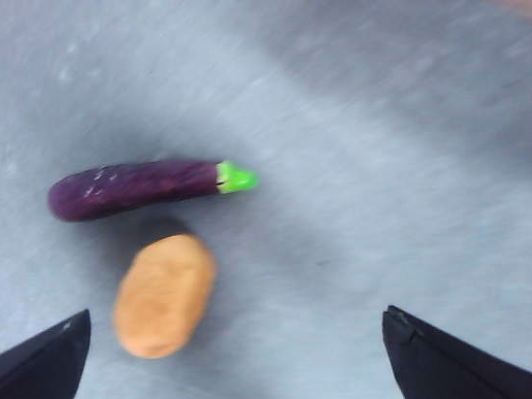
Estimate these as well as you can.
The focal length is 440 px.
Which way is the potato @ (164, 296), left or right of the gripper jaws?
Left!
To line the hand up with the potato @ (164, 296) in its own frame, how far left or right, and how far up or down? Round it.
0.05 m to the left; 0.07 m down.
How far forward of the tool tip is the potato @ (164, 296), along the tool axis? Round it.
About 0.15 m.
